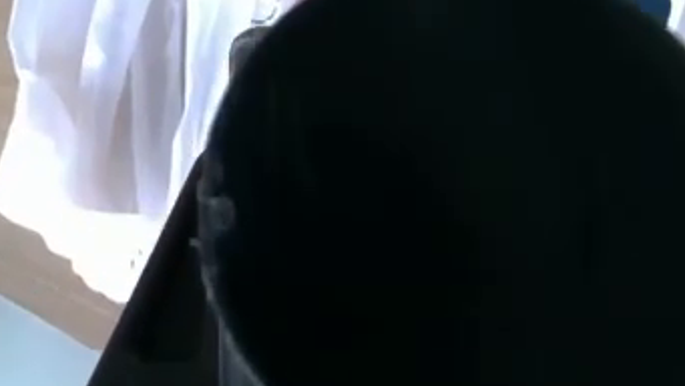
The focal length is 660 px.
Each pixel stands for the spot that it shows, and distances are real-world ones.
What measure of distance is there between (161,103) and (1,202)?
116 millimetres

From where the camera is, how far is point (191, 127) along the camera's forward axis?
1.119ft

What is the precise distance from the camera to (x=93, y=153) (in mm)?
425

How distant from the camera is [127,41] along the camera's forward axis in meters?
0.425

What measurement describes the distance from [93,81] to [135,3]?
5.9 cm

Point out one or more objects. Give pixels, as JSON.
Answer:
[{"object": "container", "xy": [489, 238]}]

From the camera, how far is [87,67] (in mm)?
425

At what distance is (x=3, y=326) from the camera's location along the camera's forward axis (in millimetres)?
1484

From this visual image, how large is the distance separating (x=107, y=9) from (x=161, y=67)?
5.4 cm

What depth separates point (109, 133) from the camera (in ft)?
1.419

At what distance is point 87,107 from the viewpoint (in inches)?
16.95

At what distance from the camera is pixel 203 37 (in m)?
0.338

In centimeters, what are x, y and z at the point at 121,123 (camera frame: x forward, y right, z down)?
(43.1, -14.9, -4.7)

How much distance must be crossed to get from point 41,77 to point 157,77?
0.091 meters

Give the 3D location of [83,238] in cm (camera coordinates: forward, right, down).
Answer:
(36.3, -14.8, 2.6)
